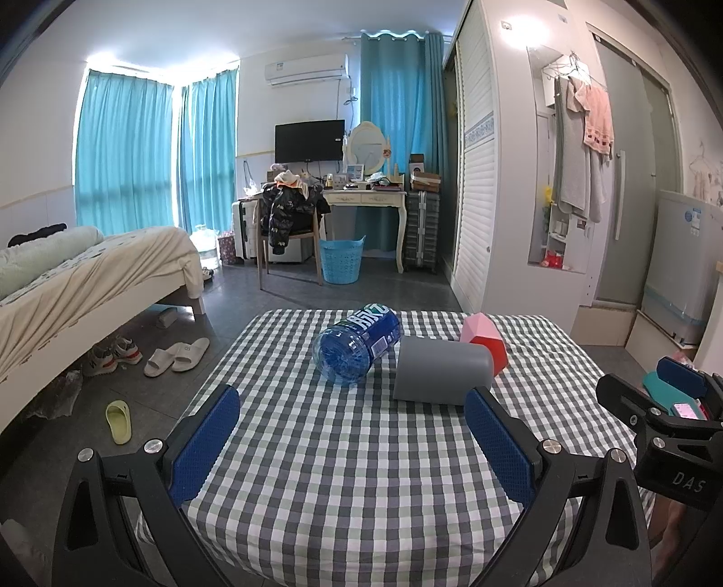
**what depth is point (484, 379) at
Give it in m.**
The depth is 0.253 m.

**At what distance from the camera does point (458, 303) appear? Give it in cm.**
182.8 cm, roughly.

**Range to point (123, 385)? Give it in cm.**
Approximately 94.3 cm.

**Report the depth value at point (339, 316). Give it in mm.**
Estimated at 485 mm.

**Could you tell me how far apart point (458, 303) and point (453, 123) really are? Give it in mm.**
About 1733 mm, straight-line.

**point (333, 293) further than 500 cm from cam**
No.

